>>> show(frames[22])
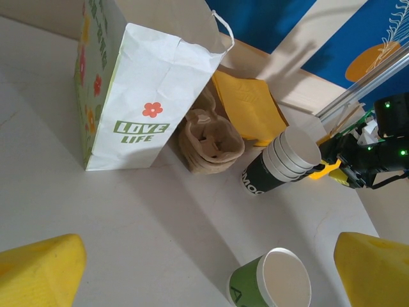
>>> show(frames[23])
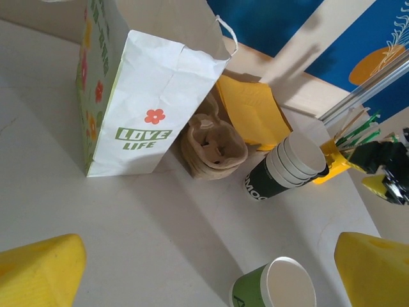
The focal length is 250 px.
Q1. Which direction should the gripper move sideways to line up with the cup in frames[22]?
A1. right

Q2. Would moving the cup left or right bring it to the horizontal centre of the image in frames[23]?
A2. left

